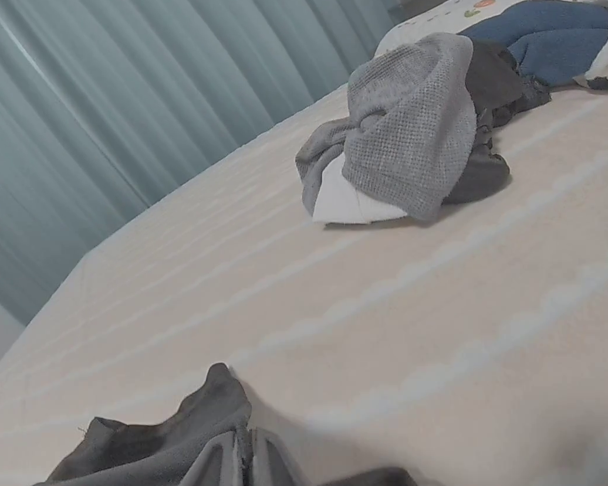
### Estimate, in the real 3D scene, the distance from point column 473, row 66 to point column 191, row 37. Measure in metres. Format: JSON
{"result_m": 1.350}

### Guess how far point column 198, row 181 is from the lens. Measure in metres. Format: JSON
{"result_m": 1.013}

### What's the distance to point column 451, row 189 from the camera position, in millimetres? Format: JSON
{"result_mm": 226}

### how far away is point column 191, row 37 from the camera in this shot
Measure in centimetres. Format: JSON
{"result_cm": 118.3}

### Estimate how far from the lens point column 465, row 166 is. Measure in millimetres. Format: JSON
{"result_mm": 222}

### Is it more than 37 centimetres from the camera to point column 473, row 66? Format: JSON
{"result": false}

